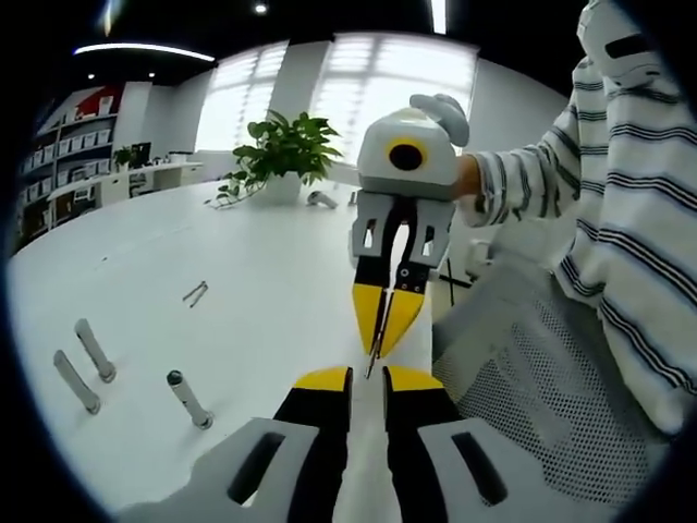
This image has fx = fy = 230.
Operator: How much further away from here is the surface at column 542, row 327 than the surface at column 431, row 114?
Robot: about 3.0cm
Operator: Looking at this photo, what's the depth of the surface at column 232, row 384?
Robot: about 16.6cm
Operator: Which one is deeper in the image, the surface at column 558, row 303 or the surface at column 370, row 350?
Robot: the surface at column 558, row 303
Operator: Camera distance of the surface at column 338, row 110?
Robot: about 218.5cm
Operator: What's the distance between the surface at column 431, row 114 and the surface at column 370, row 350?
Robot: about 17.4cm
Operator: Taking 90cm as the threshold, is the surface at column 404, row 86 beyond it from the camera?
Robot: yep
